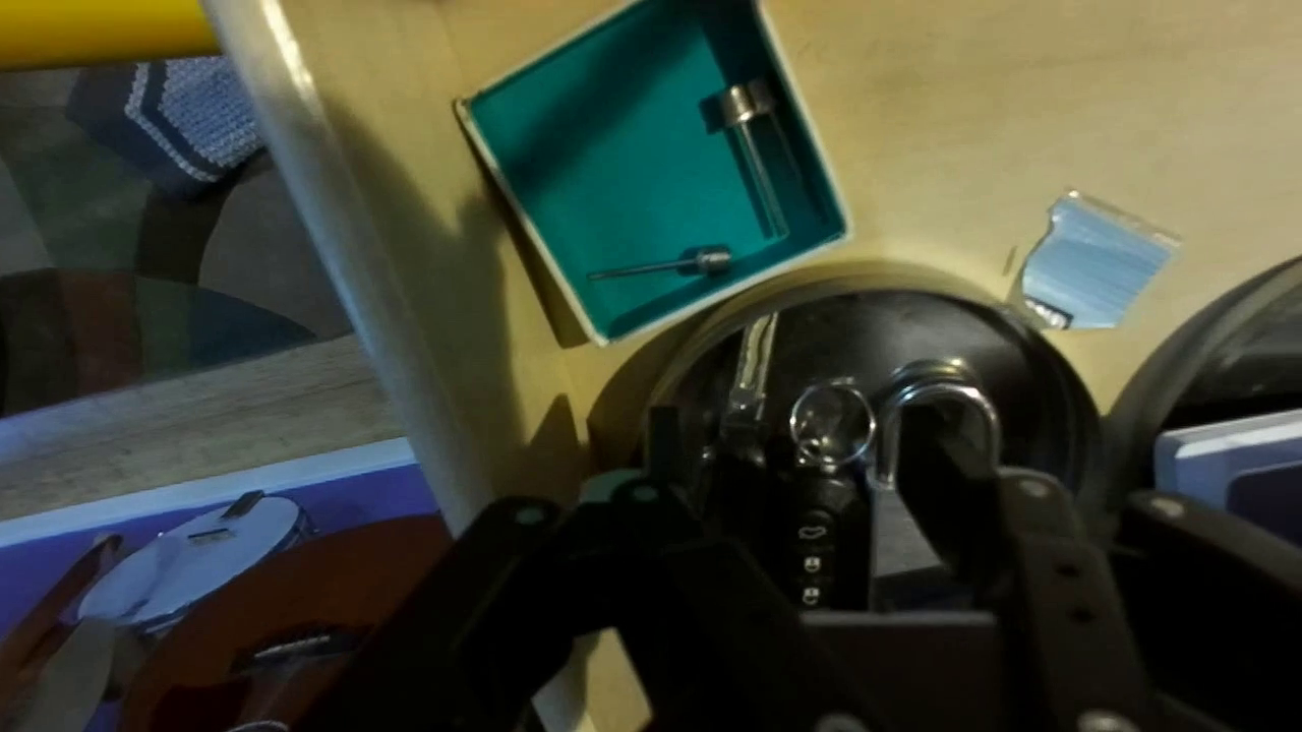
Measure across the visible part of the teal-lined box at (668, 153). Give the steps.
True span ≈ 7.0 cm
Edge pixels: (524, 223), (791, 94)
Span in the image = sqrt((791 - 524)^2 + (223 - 94)^2) = 297 px
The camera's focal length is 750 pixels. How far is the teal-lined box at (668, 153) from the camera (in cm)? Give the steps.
Depth = focal length * true span / span in the image = 750 * 7.0 / 297 = 17.7 cm
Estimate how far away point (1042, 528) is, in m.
0.112
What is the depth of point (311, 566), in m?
0.749
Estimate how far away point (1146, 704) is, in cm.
7.2
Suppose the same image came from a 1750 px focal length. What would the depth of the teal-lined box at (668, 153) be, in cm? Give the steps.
Depth = focal length * true span / span in the image = 1750 * 7.0 / 297 = 41.2 cm
